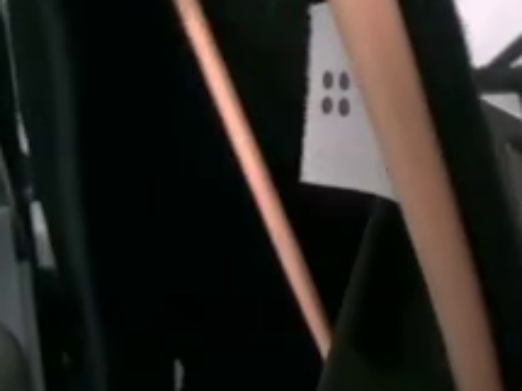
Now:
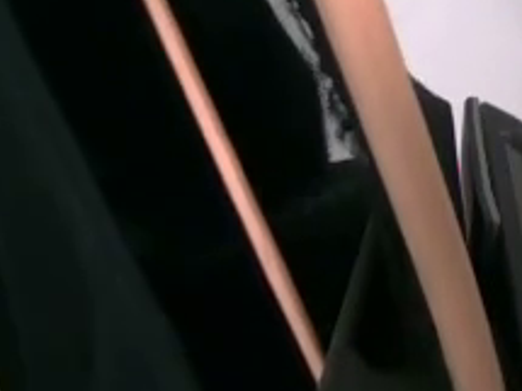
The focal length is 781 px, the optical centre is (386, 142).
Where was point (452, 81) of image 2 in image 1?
out of view
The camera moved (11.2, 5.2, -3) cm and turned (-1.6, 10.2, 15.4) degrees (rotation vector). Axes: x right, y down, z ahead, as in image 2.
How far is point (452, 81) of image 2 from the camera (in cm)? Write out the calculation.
In image 1: out of view, so can't triangulate
Depth by eye ≈ 140.2 cm
